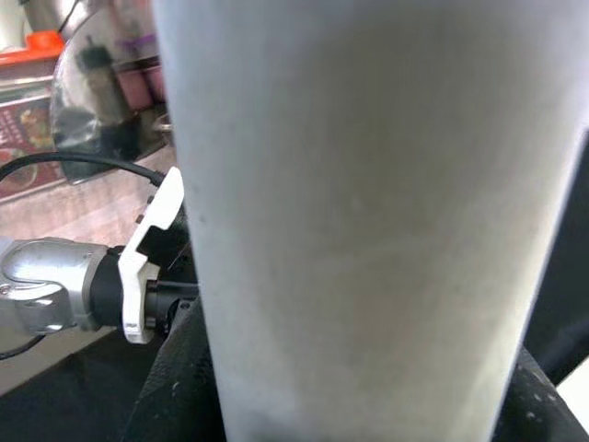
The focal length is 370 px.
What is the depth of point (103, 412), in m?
0.257
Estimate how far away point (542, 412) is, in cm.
6.8
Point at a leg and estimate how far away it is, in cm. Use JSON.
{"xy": [368, 202], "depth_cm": 4.9}
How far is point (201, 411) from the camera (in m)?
0.066
